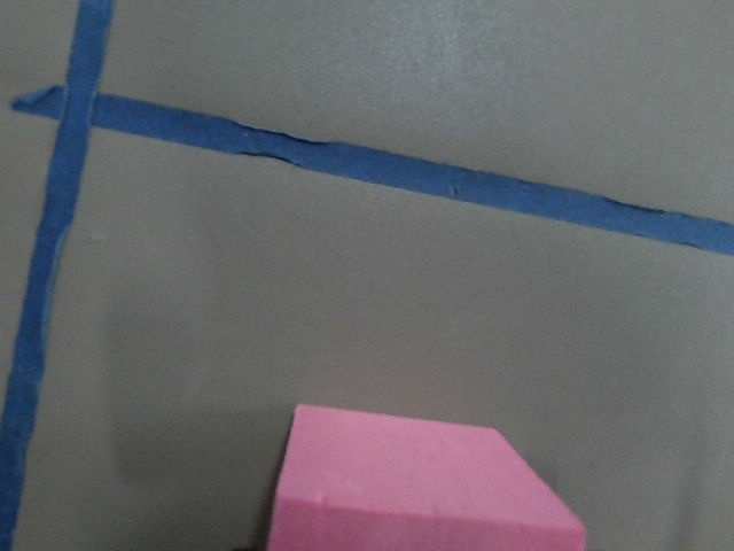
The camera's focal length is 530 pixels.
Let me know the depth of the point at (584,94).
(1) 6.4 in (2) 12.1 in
1
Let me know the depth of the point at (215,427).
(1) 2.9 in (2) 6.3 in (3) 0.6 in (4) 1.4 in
2
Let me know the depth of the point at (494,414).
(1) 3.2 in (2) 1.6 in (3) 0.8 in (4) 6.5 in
4
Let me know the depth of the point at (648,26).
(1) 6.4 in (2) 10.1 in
1
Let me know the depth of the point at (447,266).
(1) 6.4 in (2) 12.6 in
1
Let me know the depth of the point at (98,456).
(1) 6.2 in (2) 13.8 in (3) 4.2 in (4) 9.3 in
1
